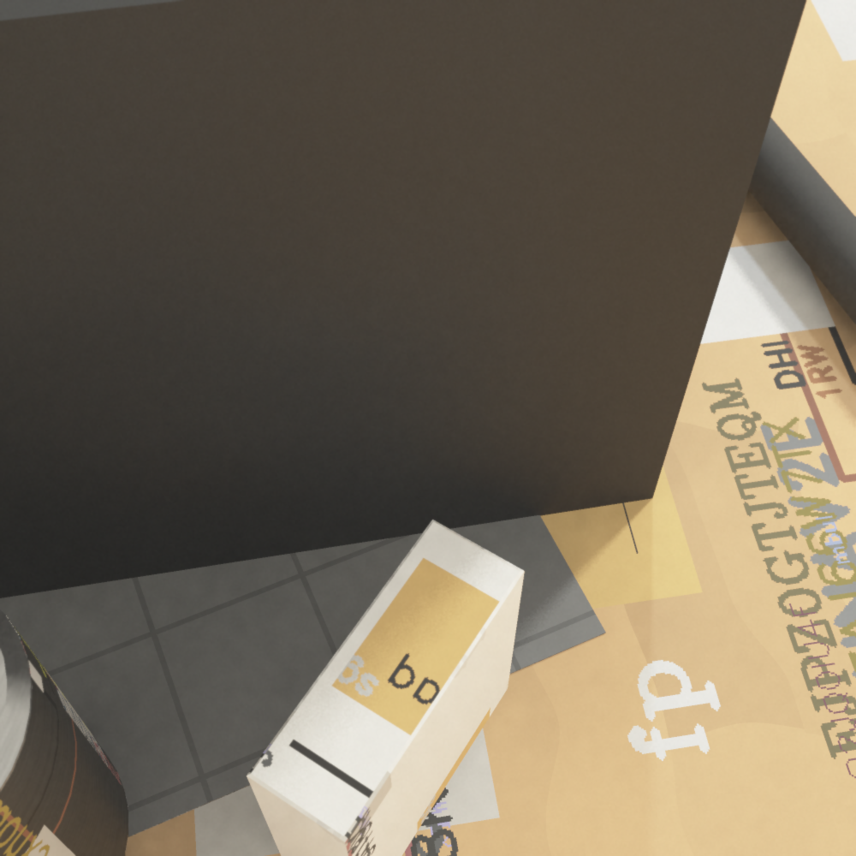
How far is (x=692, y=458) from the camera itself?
422mm

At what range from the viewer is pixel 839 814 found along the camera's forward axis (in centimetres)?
35.4

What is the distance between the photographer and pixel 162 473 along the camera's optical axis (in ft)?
1.14

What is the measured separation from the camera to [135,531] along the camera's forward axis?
0.37 meters

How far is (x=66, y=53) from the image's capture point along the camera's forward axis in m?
0.22

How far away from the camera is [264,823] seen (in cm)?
35.3

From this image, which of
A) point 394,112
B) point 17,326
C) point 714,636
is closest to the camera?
point 394,112

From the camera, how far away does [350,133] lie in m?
0.25

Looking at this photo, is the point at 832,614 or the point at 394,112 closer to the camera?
the point at 394,112

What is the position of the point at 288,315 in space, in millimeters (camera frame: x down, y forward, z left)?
(-28, 297, 35)

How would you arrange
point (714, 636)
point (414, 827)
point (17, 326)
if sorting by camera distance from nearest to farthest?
point (17, 326)
point (414, 827)
point (714, 636)

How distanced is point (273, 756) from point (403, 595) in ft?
0.17

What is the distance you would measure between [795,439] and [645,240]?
0.16 meters

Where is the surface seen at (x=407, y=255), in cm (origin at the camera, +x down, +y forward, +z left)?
(-4.1, 28.6, 0.5)

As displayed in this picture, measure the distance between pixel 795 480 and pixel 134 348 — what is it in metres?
0.24

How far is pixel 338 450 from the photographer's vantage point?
353 mm

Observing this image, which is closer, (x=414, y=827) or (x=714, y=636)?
(x=414, y=827)

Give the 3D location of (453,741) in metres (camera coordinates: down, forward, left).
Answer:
(0.087, 0.332, -0.007)

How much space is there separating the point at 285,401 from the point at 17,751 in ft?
0.38

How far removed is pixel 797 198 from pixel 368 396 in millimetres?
218

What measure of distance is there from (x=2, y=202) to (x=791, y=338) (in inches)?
11.93

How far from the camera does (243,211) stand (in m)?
0.27
